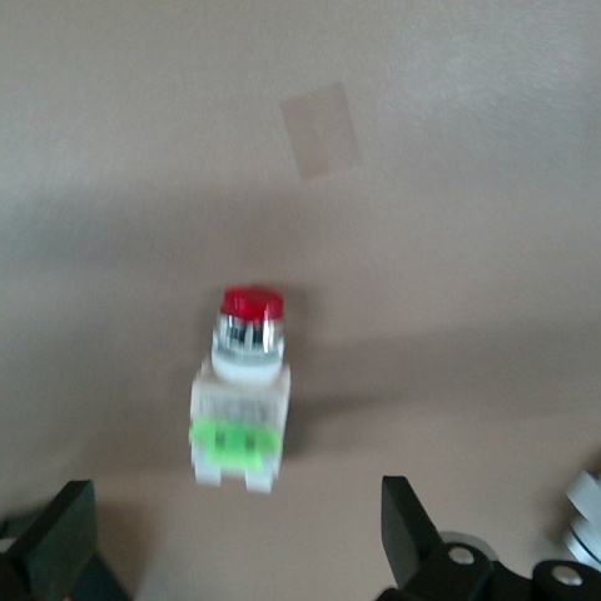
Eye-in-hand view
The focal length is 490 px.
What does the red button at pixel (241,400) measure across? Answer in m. 0.039
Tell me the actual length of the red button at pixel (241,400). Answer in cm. 8.2
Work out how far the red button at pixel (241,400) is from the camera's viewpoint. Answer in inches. 7.6
